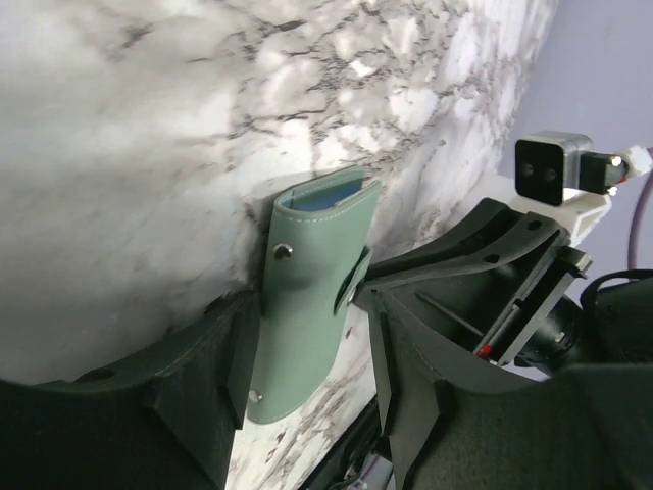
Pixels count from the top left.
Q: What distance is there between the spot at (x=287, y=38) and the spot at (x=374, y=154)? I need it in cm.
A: 9.4 cm
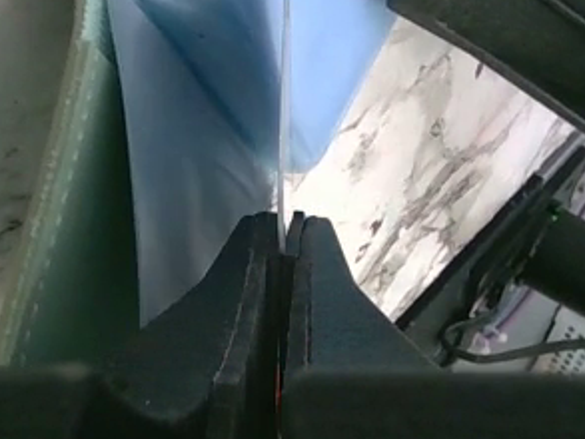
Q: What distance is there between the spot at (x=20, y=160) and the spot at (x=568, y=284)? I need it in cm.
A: 46.7 cm
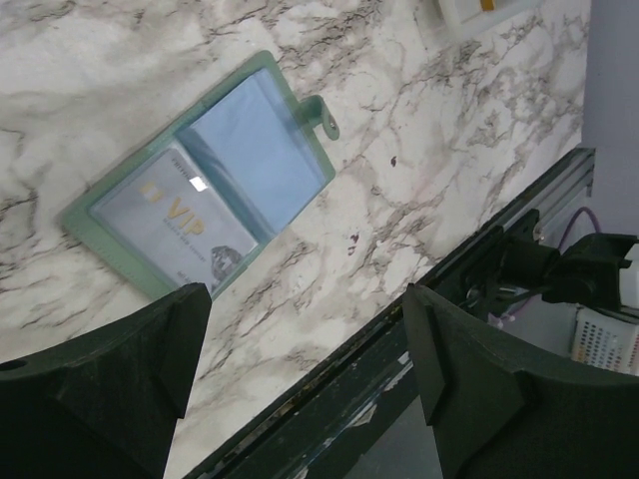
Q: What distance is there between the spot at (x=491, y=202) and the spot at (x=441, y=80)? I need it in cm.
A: 18.8 cm
